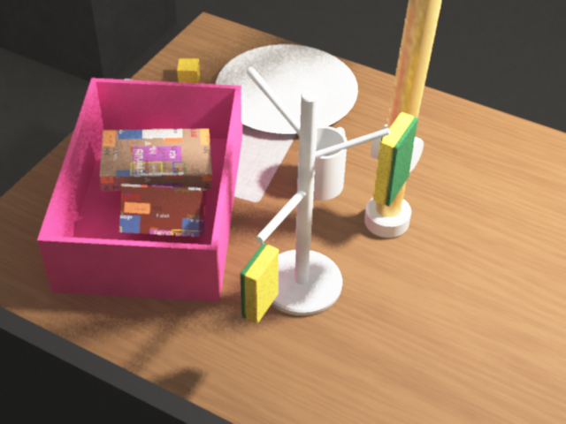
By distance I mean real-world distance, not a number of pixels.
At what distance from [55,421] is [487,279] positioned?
742 mm

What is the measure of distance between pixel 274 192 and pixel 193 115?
20.6cm

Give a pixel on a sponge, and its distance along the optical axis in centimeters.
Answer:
(259,283), 115.4 centimeters

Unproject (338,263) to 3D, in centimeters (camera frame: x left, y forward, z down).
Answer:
(-8.8, 144.9, 8.2)

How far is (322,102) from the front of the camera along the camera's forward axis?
67.81 inches

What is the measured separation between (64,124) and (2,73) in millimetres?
331

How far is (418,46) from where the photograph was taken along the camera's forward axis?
1.25 metres

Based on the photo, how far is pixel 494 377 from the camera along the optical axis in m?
1.30

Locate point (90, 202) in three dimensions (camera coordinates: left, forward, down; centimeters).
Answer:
(32.4, 153.1, -1.6)

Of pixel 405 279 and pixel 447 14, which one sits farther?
pixel 447 14

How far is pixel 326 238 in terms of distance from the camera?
1.49 m

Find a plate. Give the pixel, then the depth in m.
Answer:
(288, 83), 1.760 m

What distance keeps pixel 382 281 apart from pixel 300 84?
0.50 meters

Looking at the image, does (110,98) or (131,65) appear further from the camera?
(131,65)

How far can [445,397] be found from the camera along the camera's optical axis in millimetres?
1279

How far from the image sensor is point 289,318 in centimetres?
137.3

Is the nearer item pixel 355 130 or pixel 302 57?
pixel 355 130

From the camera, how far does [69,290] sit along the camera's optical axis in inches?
54.85

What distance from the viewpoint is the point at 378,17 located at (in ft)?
10.09
